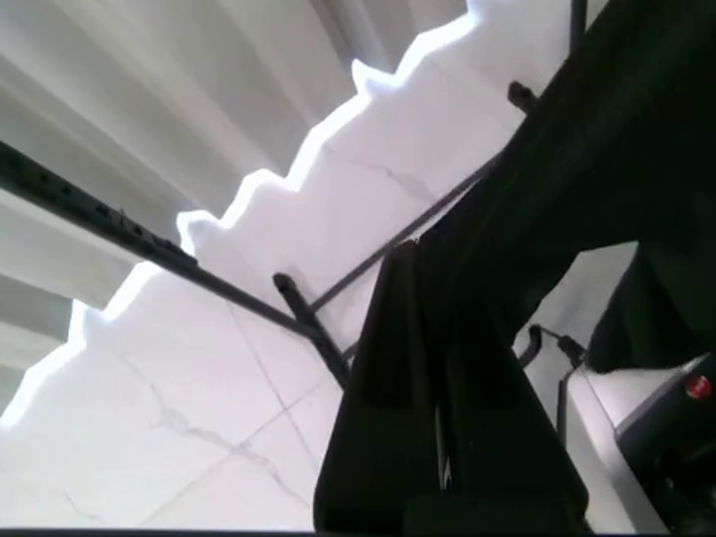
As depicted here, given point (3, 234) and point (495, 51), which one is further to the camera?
point (495, 51)

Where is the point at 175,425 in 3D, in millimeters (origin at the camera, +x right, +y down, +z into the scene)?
(-414, 358, 1105)

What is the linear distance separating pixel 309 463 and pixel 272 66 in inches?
32.57

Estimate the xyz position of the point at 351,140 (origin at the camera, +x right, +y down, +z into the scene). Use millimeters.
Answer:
(-16, -323, 1223)

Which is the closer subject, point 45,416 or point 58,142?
point 58,142

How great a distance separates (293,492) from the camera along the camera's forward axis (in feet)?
3.17

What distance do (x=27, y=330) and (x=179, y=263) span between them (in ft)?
2.41

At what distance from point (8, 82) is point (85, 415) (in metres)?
0.77

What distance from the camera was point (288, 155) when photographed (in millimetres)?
1210

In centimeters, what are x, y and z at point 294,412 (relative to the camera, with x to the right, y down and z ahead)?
(-13.4, 30.5, 102.5)

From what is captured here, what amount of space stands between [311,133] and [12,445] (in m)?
1.08

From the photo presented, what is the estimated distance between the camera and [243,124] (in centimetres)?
107.6

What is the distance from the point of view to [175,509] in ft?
3.39

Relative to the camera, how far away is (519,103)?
110.0 centimetres

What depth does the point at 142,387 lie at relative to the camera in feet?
3.83

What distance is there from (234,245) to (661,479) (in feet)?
3.28

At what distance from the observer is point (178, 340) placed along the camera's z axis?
3.878ft

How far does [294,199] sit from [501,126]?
0.53 metres

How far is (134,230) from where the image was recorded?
0.59m

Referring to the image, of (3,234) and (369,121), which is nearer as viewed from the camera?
(3,234)

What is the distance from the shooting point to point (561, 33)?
1.14 m
